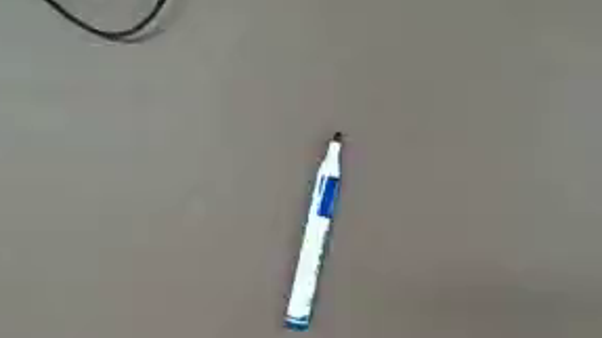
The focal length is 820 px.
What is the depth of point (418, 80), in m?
0.552
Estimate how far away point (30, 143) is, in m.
0.551
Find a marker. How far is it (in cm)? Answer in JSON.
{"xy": [315, 234], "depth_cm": 55.2}
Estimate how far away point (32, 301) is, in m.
0.564
